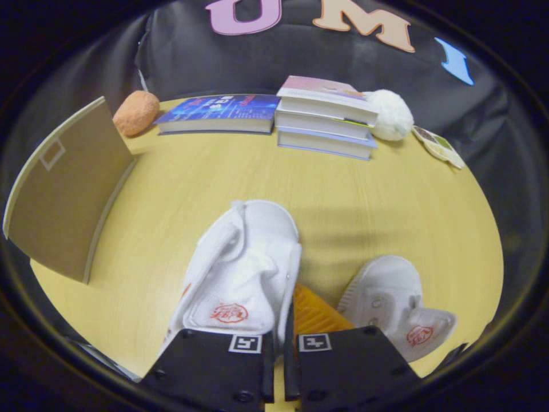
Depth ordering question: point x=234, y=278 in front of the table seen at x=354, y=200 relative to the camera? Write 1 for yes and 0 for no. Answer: 1
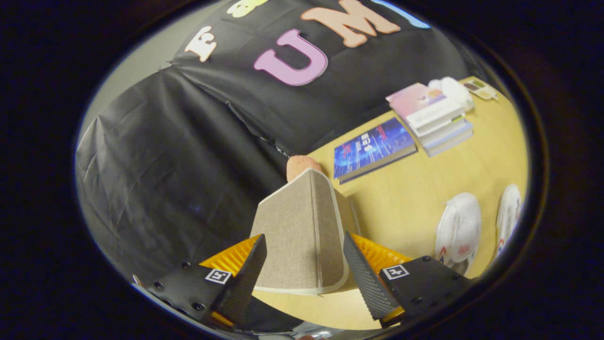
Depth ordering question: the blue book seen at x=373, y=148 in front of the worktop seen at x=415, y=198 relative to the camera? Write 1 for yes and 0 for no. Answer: 0
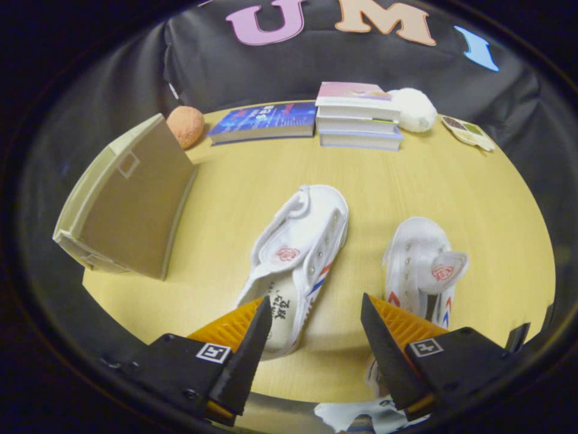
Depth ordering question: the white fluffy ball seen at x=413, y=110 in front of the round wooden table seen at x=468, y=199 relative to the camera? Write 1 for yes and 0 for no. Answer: 0
